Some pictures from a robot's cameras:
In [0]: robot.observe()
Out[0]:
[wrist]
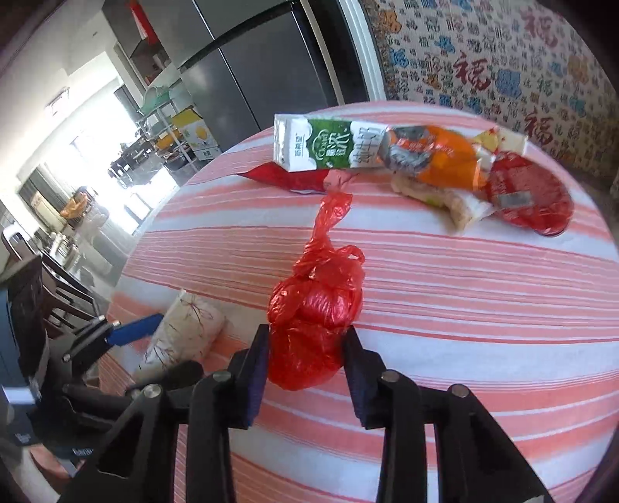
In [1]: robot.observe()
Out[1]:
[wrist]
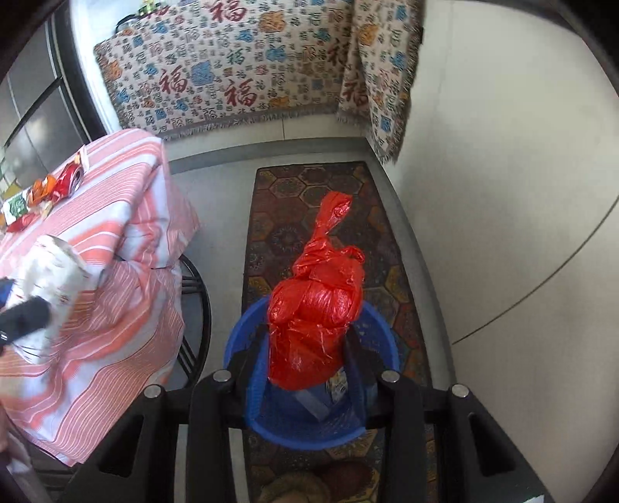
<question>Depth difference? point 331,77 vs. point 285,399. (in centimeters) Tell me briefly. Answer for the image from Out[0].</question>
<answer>Approximately 44.7 cm.</answer>
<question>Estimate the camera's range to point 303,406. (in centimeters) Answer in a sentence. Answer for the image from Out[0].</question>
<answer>That's 11.4 cm.</answer>
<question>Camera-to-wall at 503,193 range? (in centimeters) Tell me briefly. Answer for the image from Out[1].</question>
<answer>Roughly 23.5 cm.</answer>
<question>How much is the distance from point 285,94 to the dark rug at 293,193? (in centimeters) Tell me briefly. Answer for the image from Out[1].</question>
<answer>Approximately 35.9 cm.</answer>
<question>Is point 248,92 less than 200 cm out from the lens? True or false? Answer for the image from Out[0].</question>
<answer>True.</answer>
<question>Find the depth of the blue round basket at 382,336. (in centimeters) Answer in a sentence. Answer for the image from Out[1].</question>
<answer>The depth is 31.4 cm.</answer>
